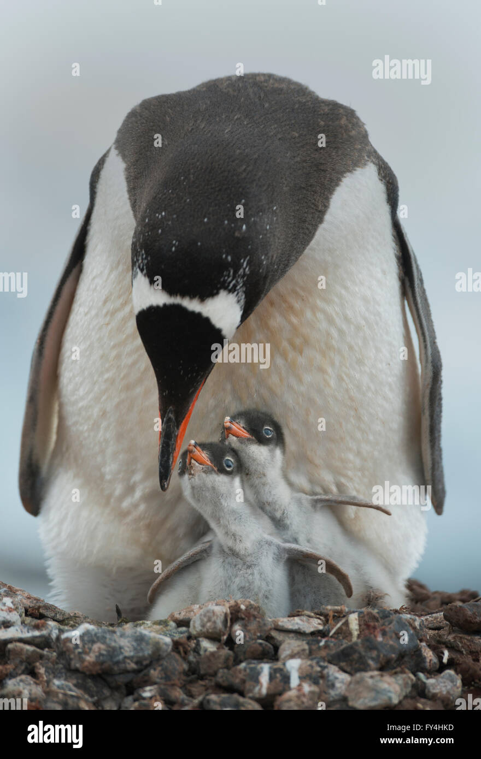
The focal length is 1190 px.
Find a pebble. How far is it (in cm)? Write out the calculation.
Pixel: (377, 690)
Edge pixels: (346, 694), (412, 683)
Span in the image = sqrt((412 - 346)^2 + (694 - 683)^2) = 67 px
Physical span: about 3.4 cm
Distance = focal length * physical span / span in the image = 1190 * 3.4 / 67 = 60.4 cm
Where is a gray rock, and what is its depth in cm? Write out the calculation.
Pixel: (112, 649)
Edge pixels: (60, 649), (171, 648)
Span in the image = sqrt((171 - 60)^2 + (649 - 648)^2) = 111 px
Physical span: about 5.8 cm
Distance = focal length * physical span / span in the image = 1190 * 5.8 / 111 = 62.2 cm
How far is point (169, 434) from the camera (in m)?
0.729
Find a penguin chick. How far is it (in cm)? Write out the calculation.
Pixel: (232, 543)
Edge pixels: (183, 454), (271, 615)
Span in the image = sqrt((271 - 183)^2 + (615 - 454)^2) = 183 px
Physical span: about 12.2 cm
Distance = focal length * physical span / span in the image = 1190 * 12.2 / 183 = 79.3 cm
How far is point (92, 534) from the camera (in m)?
0.914
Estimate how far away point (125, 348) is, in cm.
86.1
